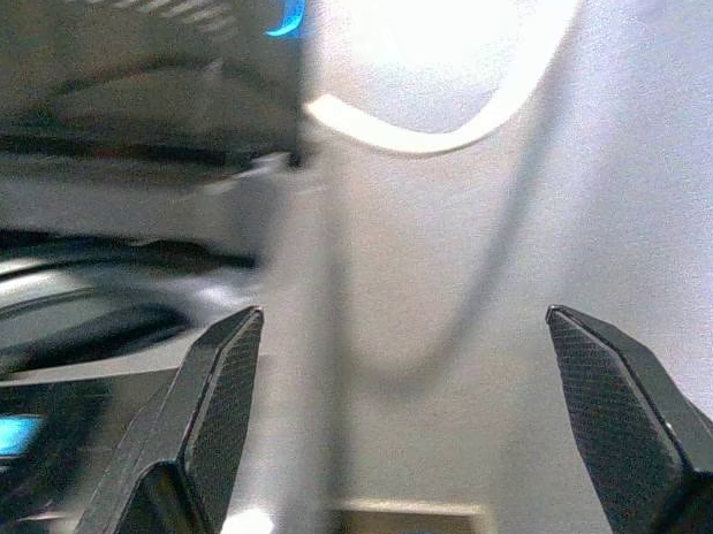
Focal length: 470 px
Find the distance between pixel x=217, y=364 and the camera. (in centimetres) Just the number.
8

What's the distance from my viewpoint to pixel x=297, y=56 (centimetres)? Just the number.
38

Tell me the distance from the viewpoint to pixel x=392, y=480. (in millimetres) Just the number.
864

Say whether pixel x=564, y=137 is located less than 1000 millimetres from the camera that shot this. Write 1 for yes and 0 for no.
1

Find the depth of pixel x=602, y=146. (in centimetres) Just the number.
57

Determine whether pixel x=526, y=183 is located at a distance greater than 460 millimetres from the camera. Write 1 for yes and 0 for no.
1

